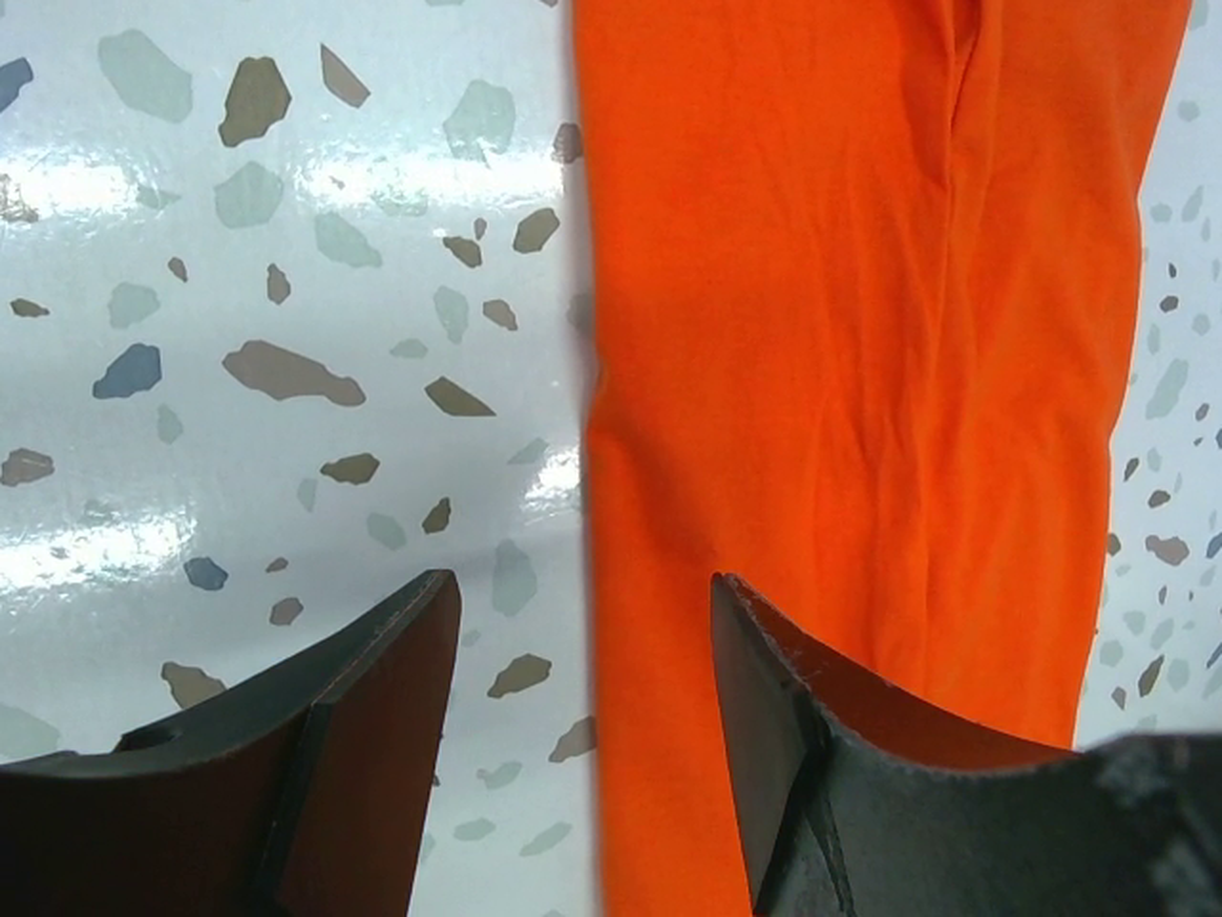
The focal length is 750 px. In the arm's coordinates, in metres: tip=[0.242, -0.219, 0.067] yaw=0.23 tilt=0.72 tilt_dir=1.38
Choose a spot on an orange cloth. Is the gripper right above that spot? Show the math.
Orange cloth: pixel (863, 201)
Where the gripper would land: (514, 514)
Gap right in the image ≈ 0.102 m
Gap up in the image ≈ 0.087 m
Image right, in the arm's axes = (cos(yaw), sin(yaw)) = (cos(0.23), sin(0.23)) = (0.974, 0.228)
Image up, in the arm's axes = (-sin(yaw), cos(yaw)) = (-0.228, 0.974)
Move = gap right × image right + gap up × image up = 0.102 × (0.974, 0.228) + 0.087 × (-0.228, 0.974) = (0.080, 0.108) m
New position = tip + move = (0.242, -0.219) + (0.080, 0.108) = (0.322, -0.111) m
Length of the move = √(0.080² + 0.108²) = 0.134 m
Lined up (within 0.02 m)? 0.134 ≥ 0.02, so no
